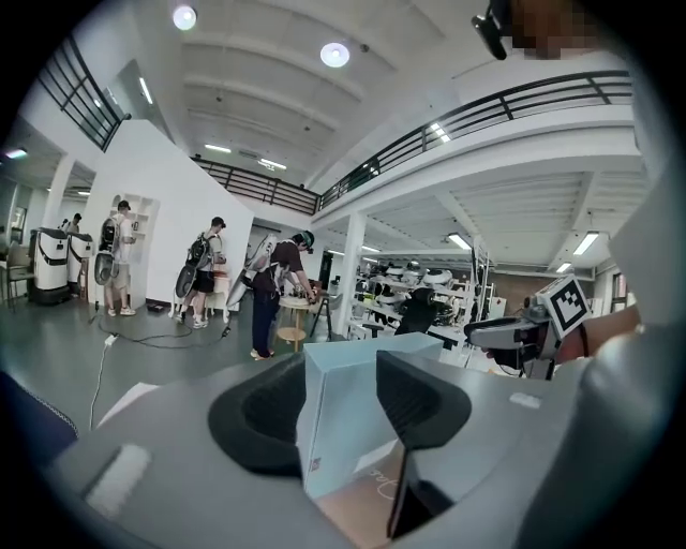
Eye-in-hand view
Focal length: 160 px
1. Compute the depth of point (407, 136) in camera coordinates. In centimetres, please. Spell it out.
Two hundred twenty centimetres
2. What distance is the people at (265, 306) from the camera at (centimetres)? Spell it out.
One hundred fifty-eight centimetres
